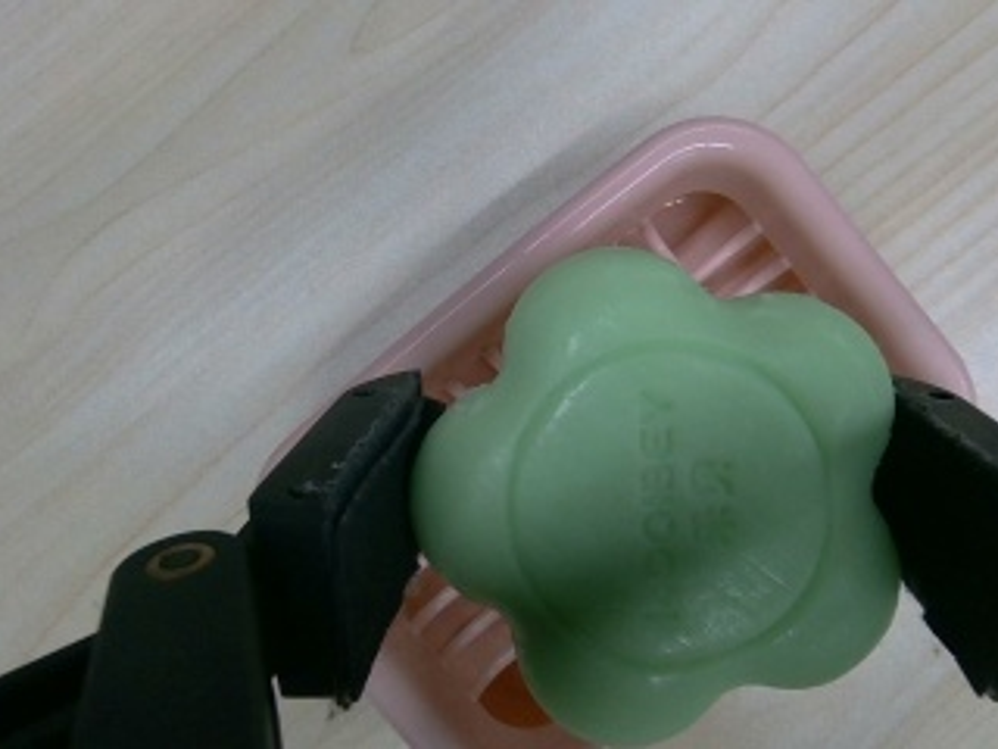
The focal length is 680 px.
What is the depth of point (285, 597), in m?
0.07
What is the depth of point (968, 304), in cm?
15.5
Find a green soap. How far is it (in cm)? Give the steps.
Location: (644, 507)
Opposite edges: (416, 503), (868, 487)
Size in pixels = √((868 − 416)² + (503 − 487)²) = 452 px
True size ≈ 5.5 cm
Depth = focal length × true size ÷ size in pixels = 680 × 5.5 ÷ 452 = 8.3 cm
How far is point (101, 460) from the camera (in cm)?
15.3
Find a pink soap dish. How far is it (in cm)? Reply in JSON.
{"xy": [712, 198], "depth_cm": 13.6}
